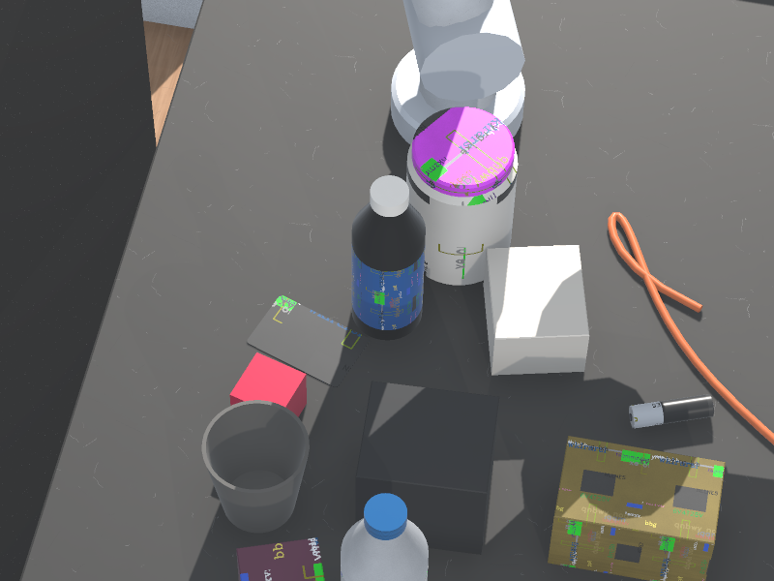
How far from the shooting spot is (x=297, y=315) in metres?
2.057

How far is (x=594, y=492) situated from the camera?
1.884 metres

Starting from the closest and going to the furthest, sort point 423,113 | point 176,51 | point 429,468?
point 429,468 → point 423,113 → point 176,51

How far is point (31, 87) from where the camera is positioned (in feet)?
8.281

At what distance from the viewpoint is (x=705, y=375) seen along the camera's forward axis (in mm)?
2024

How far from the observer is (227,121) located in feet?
7.115

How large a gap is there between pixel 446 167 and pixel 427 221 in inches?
2.28

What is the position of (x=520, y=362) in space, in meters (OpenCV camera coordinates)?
(0.106, 0.058, 2.014)

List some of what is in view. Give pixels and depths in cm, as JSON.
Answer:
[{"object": "card", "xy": [308, 341], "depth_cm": 204.3}, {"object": "cup", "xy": [256, 463], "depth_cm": 196.6}]

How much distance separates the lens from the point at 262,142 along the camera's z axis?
84.89 inches

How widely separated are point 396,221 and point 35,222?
794 millimetres

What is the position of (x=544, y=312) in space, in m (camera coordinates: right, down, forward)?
(0.125, 0.017, 1.998)

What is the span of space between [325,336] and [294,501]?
170 millimetres

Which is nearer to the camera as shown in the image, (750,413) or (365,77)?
(750,413)

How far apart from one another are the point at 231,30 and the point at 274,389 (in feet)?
1.325

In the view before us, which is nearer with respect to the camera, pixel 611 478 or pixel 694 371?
pixel 611 478

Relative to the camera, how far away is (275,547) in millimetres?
1852

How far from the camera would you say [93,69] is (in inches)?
109.29
